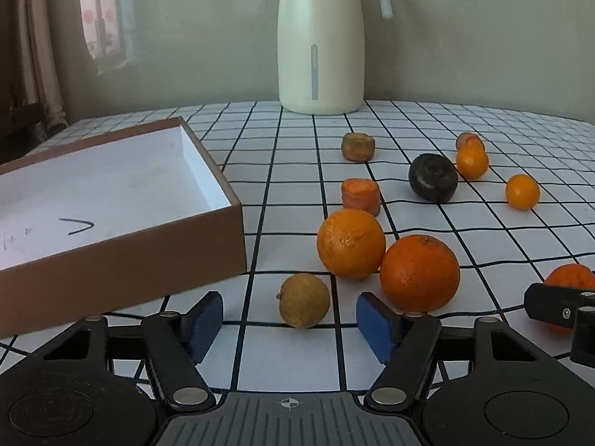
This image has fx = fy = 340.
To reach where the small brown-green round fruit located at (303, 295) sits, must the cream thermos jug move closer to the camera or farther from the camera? closer
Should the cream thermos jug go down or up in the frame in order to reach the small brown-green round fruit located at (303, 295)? down
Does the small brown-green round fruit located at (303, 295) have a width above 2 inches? No
